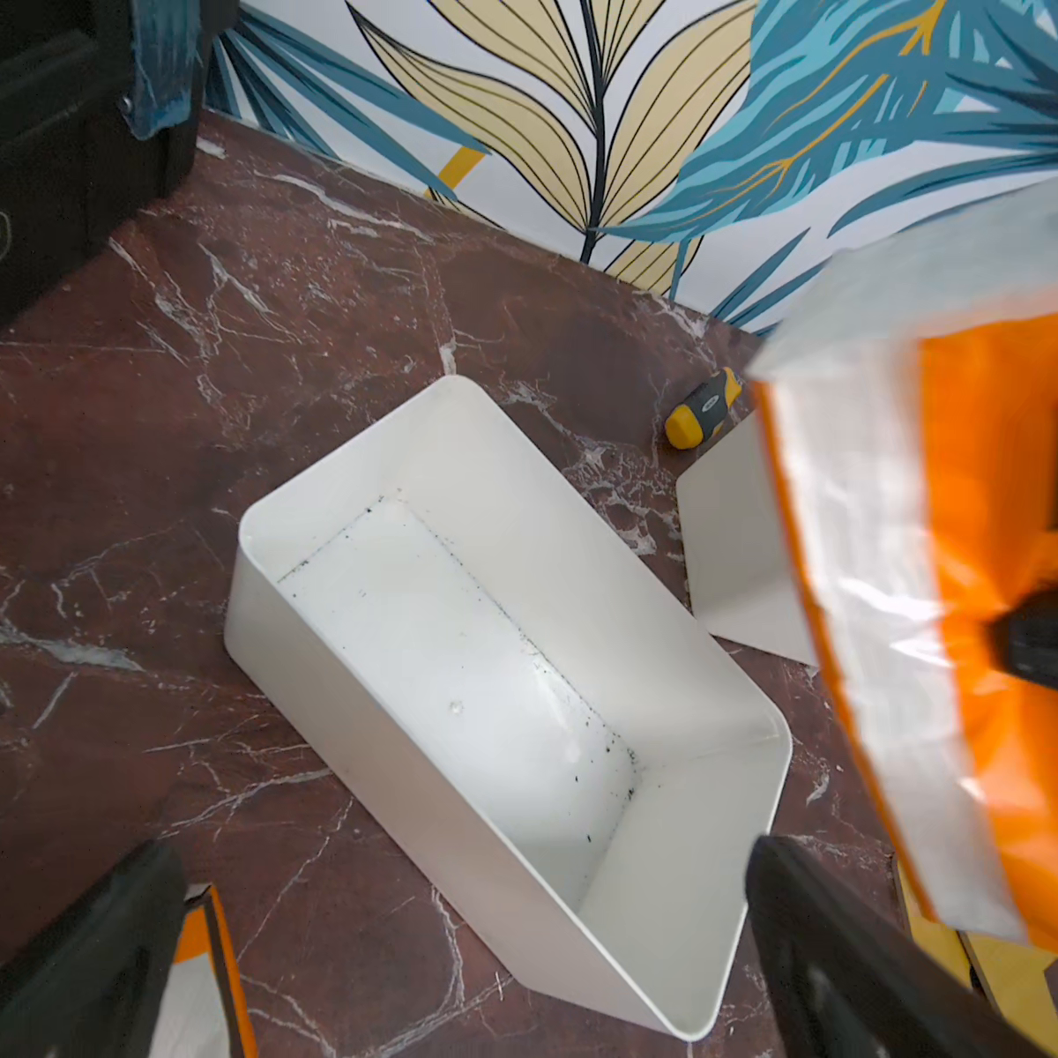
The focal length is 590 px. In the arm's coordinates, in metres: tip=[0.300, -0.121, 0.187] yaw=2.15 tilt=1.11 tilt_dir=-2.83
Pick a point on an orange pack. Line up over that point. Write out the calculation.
Orange pack: pixel (1032, 380)
Spot straight below the gripper: (250, 906)
Gap right in the picture ~ 0.069 m
Gap up in the picture ~ 0.065 m
Picture right, in the arm's axes = (cos(yaw), sin(yaw)) = (cos(2.15), sin(2.15)) = (-0.547, 0.837)
Picture up, in the arm's axes = (-sin(yaw), cos(yaw)) = (-0.837, -0.547)
Move = gap right * picture right + gap up * picture up = 0.069 * (-0.547, 0.837) + 0.065 * (-0.837, -0.547) = (-0.092, 0.022) m
Target = tip + move = (0.300, -0.121) + (-0.092, 0.022) = (0.208, -0.099) m
Length of the move = sqrt((-0.092)**2 + 0.022**2) = 0.095 m
Lined up already (within 0.02 m)? 0.095 >= 0.02, so no
